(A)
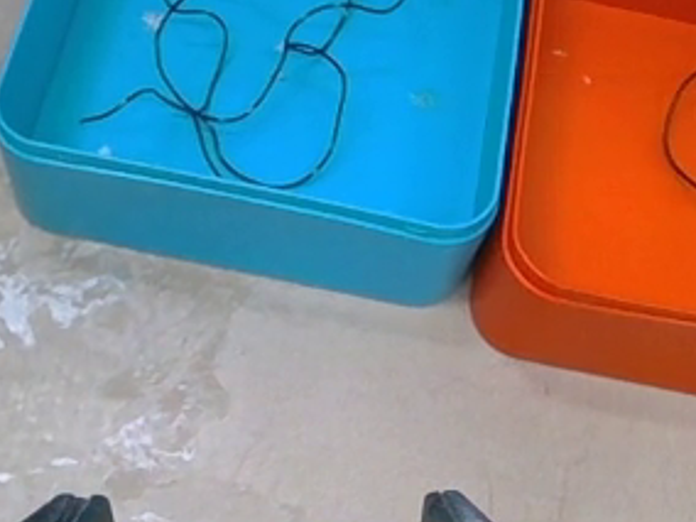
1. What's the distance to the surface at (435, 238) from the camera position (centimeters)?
From the viewpoint of this photo, the surface at (435, 238) is 37.3 centimeters away.
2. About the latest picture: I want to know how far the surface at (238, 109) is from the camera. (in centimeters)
The distance between the lens and the surface at (238, 109) is 44.8 centimeters.
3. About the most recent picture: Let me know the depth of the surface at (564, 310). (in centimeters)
The image puts the surface at (564, 310) at a depth of 37.2 centimeters.
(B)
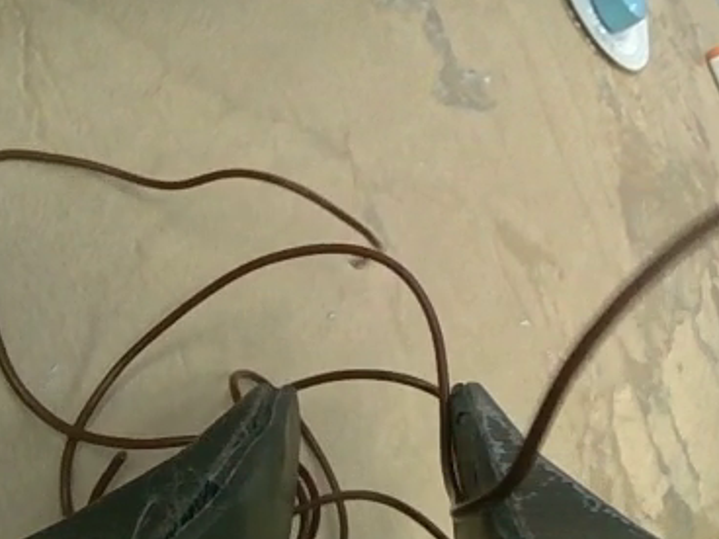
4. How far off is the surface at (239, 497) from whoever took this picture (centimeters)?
The image puts the surface at (239, 497) at a depth of 9.4 centimeters.
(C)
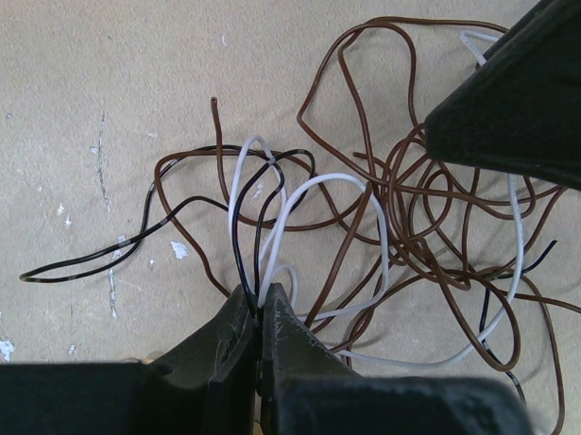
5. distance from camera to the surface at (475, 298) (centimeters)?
The surface at (475, 298) lies at roughly 16.5 centimeters from the camera.
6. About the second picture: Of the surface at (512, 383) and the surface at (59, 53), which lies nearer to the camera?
Weighing the surface at (512, 383) against the surface at (59, 53) for camera distance, the nearer is the surface at (59, 53).
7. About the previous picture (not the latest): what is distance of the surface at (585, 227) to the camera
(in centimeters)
Looking through the camera, the surface at (585, 227) is about 31.3 centimeters away.
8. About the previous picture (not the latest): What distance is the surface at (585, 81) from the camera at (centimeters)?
The depth at the surface at (585, 81) is 36.3 centimeters.
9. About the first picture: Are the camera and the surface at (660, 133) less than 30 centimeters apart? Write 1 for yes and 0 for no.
0
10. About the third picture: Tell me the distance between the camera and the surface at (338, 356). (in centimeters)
The surface at (338, 356) is at a depth of 15.7 centimeters.
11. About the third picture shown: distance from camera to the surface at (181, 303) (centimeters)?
The range from the camera to the surface at (181, 303) is 15.1 centimeters.
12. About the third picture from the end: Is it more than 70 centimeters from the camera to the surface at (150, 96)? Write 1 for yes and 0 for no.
0
